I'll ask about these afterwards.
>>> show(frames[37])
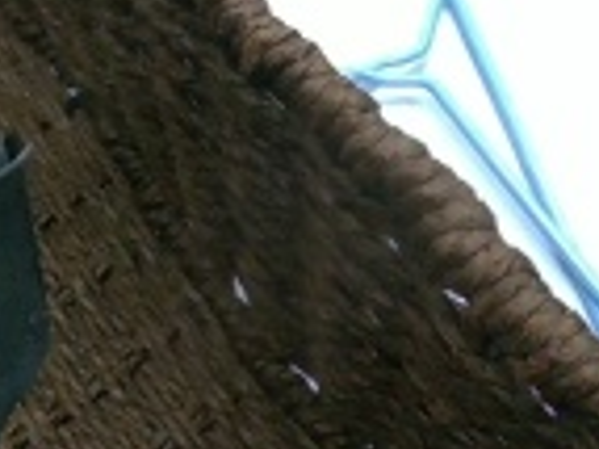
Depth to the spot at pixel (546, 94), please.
About 28.1cm.
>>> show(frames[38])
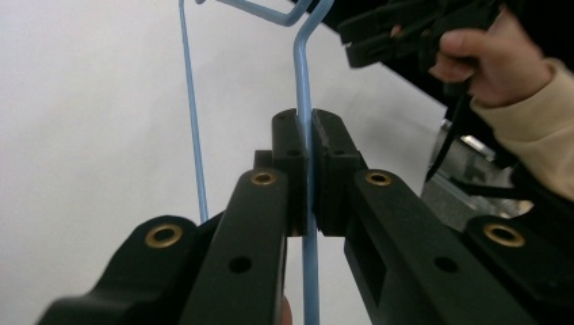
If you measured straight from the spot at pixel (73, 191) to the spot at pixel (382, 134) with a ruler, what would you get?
About 34.4cm.
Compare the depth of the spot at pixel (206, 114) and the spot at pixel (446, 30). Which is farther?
The spot at pixel (206, 114).
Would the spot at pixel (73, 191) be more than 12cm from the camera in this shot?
Yes.
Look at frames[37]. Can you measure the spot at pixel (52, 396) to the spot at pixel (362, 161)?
About 13.3cm.
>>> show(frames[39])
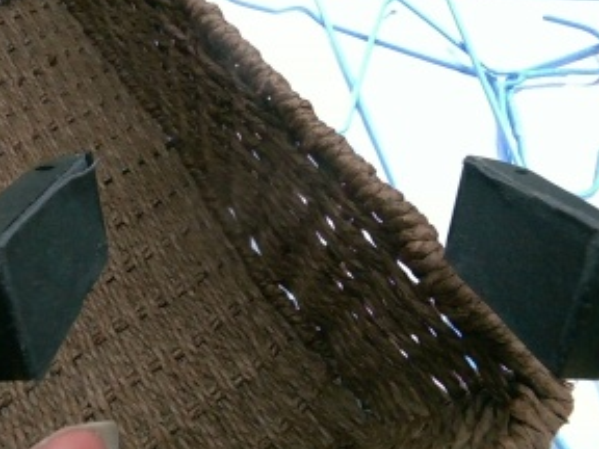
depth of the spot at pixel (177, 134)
About 24.5cm.
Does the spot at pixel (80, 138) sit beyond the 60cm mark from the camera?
No.
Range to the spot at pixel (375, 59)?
About 32.5cm.
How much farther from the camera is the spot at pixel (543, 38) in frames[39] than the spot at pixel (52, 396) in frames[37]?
14.0cm.
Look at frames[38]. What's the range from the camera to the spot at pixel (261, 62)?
About 38.4cm.
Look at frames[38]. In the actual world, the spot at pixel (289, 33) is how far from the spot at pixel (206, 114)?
About 21.1cm.
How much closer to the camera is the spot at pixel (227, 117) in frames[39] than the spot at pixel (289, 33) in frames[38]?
26.8cm.
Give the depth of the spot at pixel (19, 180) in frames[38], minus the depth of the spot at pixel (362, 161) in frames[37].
10.0cm.
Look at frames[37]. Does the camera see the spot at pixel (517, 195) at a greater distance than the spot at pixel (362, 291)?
Yes.
